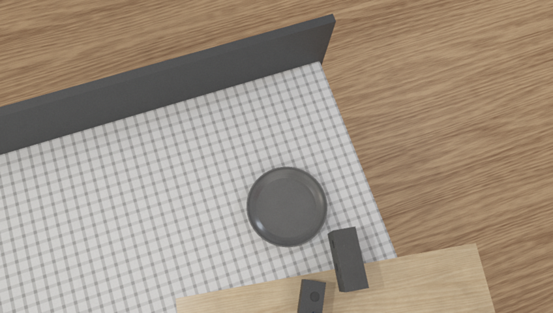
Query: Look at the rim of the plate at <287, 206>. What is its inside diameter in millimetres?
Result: 178 millimeters
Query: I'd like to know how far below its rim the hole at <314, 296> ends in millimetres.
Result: 6 millimeters
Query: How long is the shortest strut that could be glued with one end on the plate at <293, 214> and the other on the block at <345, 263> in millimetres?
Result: 19 millimeters
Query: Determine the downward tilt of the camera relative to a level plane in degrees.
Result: 75 degrees
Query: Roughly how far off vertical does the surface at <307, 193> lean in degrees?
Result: 90 degrees
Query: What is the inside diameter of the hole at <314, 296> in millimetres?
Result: 21 millimeters
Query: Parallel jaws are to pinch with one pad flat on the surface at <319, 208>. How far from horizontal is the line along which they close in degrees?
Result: 60 degrees
